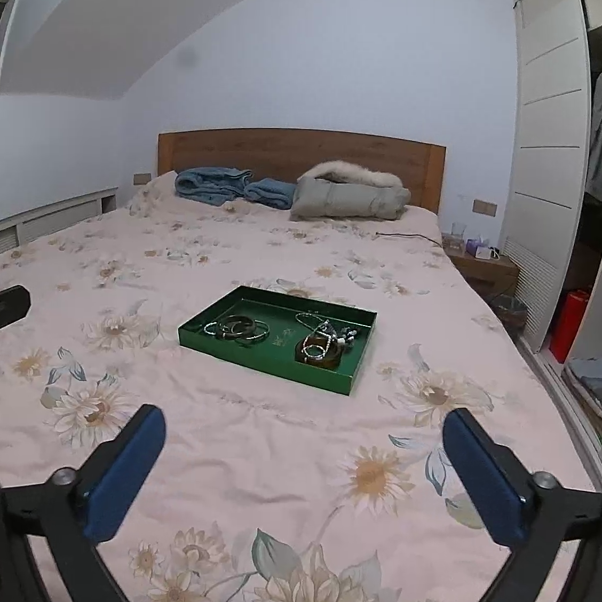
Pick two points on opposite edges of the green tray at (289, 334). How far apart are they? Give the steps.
True size ≈ 30.7 cm
Edges: (200, 312), (363, 354)
Size in pixels = √((363 − 200)² + (354 − 312)²) = 168 px
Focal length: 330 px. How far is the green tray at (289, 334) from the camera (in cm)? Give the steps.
Depth = focal length × true size ÷ size in pixels = 330 × 30.7 ÷ 168 = 60.3 cm
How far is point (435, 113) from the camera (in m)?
1.607
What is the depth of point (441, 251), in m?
1.259
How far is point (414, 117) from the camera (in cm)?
164.5
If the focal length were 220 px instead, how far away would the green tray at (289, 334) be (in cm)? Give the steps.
Depth = focal length × true size ÷ size in pixels = 220 × 30.7 ÷ 168 = 40.2 cm
